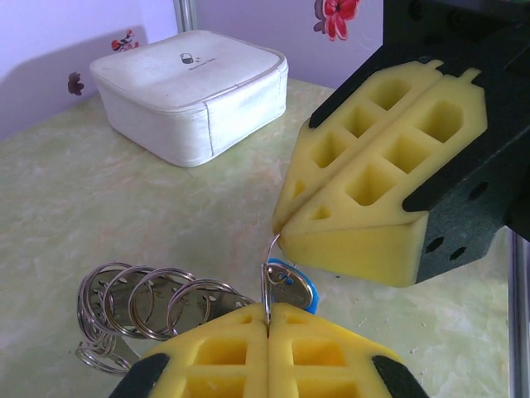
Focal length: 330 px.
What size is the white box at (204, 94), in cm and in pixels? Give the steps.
Actual span ≈ 29.7 cm
Endpoints: (110, 123), (287, 69)
Span in the image = sqrt((287 - 110)^2 + (123 - 69)^2) = 185 px
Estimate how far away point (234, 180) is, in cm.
44.8
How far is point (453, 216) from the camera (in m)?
0.08
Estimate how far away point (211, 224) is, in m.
0.39
